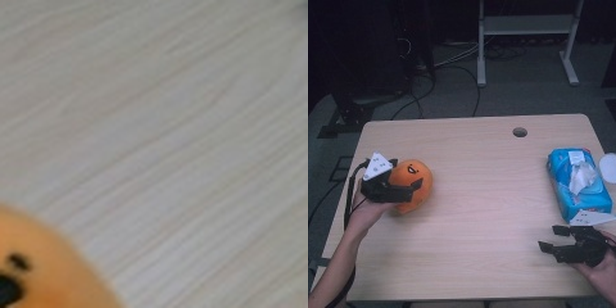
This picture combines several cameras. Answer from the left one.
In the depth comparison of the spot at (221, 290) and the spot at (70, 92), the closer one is the spot at (221, 290).
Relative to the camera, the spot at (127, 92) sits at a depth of 15 inches.
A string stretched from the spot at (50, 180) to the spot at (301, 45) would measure 8 inches.
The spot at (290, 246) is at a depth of 12 inches.
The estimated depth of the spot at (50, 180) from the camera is 12 inches.
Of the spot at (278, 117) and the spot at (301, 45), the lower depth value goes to the spot at (278, 117).
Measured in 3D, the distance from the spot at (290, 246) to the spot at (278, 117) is 4 inches.
